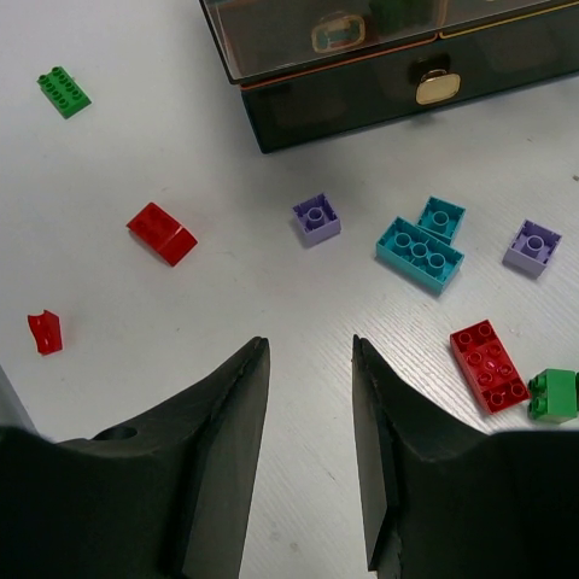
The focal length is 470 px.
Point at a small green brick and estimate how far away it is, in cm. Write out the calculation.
Position in the image: (62, 91)
Endpoints: (50, 101), (73, 82)
Span in the image = √((73 − 50)² + (101 − 82)²) = 30 px
Real span ≈ 3.2 cm
Depth = focal length × real span / span in the image = 470 × 3.2 / 30 = 50.1 cm
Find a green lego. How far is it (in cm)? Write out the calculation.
Position in the image: (553, 389)
Endpoints: (532, 396), (575, 396)
Span in the image = 575 − 532 = 43 px
Real span ≈ 2.9 cm
Depth = focal length × real span / span in the image = 470 × 2.9 / 43 = 31.7 cm
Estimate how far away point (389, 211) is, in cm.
41.8
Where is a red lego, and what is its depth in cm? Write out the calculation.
Position in the image: (491, 374)
Endpoints: (467, 329), (508, 406)
Span in the image = √((508 − 467)² + (406 − 329)²) = 87 px
Real span ≈ 6.2 cm
Depth = focal length × real span / span in the image = 470 × 6.2 / 87 = 33.5 cm
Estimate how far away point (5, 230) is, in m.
0.45
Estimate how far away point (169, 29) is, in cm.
53.6
